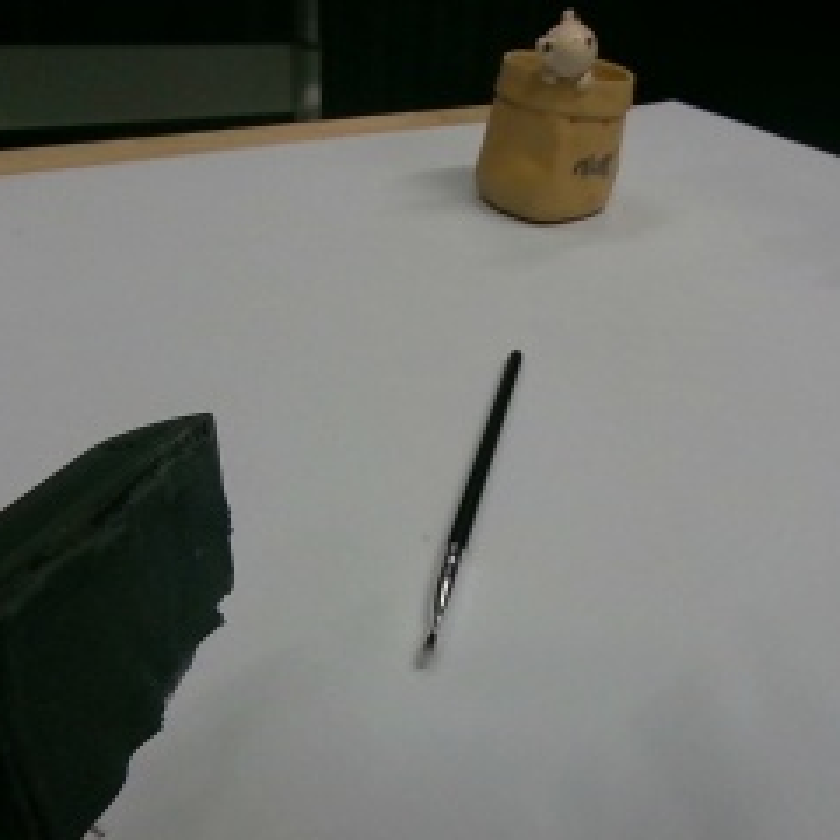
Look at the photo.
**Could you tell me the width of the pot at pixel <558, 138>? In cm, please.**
Close to 7.4 centimetres.

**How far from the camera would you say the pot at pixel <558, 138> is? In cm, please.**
Around 40.4 centimetres.

